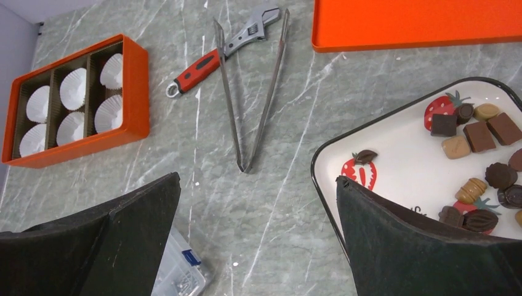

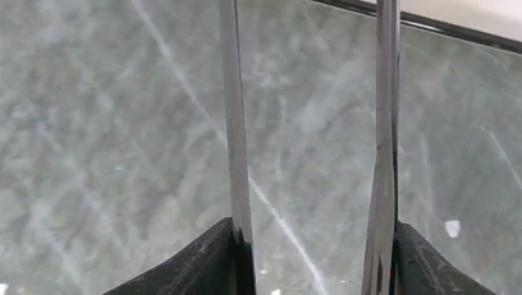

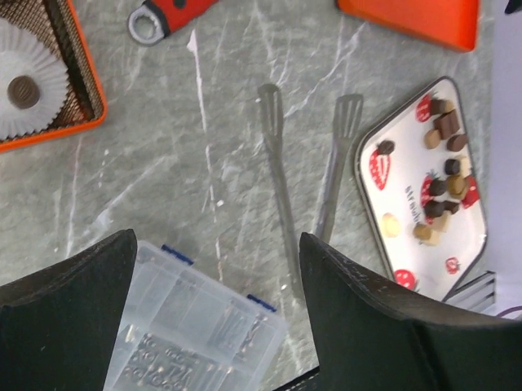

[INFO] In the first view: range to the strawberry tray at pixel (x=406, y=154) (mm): 355
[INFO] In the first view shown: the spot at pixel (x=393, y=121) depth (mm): 364
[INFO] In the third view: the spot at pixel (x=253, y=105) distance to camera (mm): 390
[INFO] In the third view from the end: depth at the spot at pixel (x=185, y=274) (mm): 380
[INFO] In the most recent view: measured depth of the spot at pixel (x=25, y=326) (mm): 68
